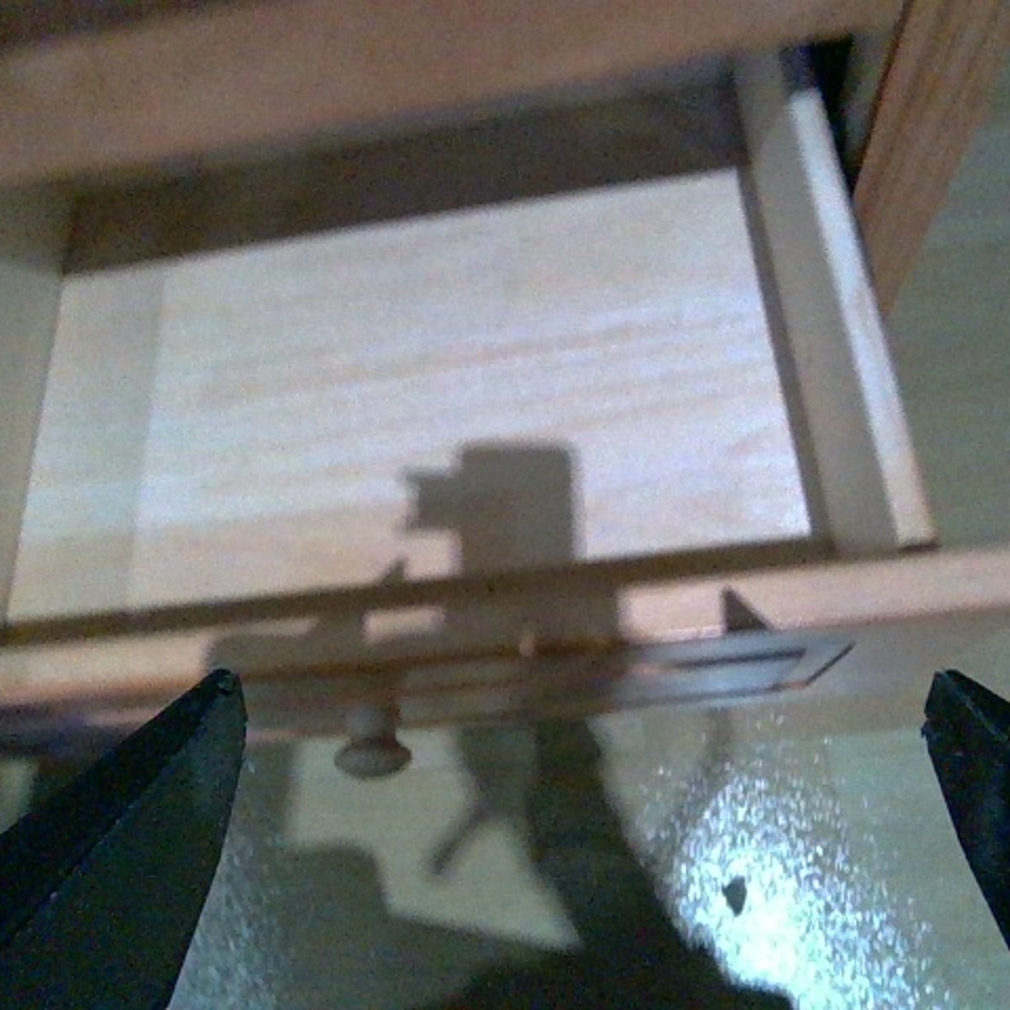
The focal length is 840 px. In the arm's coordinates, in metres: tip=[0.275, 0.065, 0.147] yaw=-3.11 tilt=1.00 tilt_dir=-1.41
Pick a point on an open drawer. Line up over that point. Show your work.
Open drawer: pixel (830, 419)
Spot straight below the gripper: (666, 888)
Gap right in the picture ≈ 0.072 m
Gap up in the picture ≈ 0.136 m
Picture right, in the arm's axes = (cos(yaw), sin(yaw)) = (cos(-3.11), sin(-3.11)) = (-1.000, -0.032)
Picture up, in the arm's axes = (-sin(yaw), cos(yaw)) = (0.032, -1.000)
Move = gap right · picture right + gap up · picture up = 0.072 · (-1.000, -0.032) + 0.136 · (0.032, -1.000) = (-0.068, -0.138) m
Target = tip + move = (0.275, 0.065) + (-0.068, -0.138) = (0.207, -0.073) m
Distance to move = √((-0.068)² + (-0.138)²) = 0.154 m
Already lined up (within 0.02 m)? 0.154 ≥ 0.02, so no
